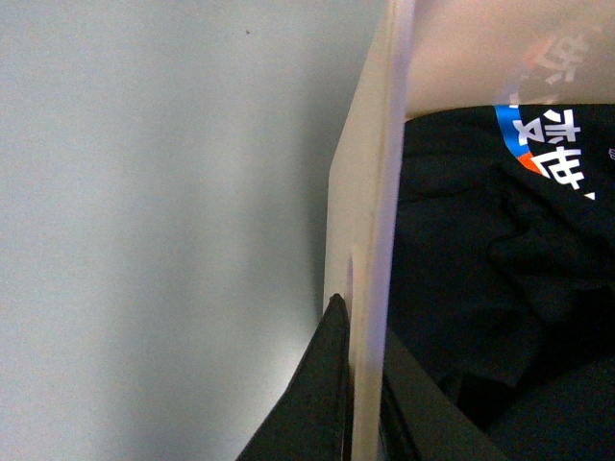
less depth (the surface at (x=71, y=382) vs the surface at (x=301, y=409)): the surface at (x=301, y=409)
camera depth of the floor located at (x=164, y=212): 32.1 cm
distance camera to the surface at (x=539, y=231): 25.2 cm
